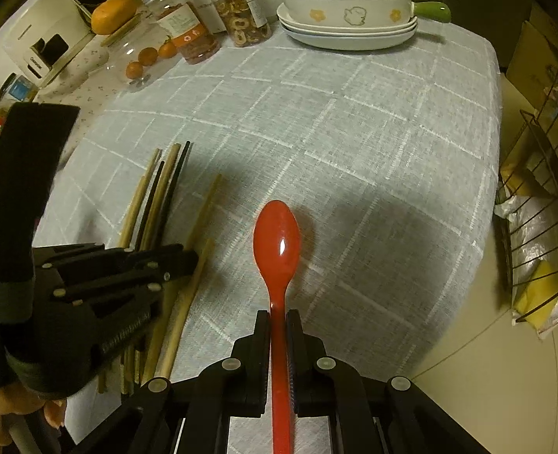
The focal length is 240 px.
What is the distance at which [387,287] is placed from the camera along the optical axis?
0.446ft

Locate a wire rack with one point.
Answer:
(542, 224)

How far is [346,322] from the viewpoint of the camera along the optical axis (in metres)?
0.136

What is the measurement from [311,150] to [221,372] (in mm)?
164

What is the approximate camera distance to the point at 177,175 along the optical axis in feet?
0.686

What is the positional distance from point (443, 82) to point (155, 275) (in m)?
0.304

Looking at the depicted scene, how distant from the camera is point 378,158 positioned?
165 mm

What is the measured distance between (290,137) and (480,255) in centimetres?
17.2

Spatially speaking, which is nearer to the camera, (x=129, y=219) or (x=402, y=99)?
(x=402, y=99)

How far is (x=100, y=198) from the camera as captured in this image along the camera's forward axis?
0.813ft

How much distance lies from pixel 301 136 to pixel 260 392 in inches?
7.13

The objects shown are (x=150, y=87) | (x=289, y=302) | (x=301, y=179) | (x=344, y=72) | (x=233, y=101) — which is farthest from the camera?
(x=150, y=87)

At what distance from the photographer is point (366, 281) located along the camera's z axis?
141 millimetres

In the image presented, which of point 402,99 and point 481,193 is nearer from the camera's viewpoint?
point 481,193

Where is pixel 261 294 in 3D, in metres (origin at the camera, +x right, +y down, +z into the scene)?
(-0.012, 0.045, 0.156)

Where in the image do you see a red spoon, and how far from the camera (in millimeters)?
(276, 243), 132 millimeters

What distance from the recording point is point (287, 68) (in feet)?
0.747

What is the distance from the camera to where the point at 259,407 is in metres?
0.061

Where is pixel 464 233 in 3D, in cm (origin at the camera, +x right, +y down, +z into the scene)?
(12.8, 0.0, 13.1)
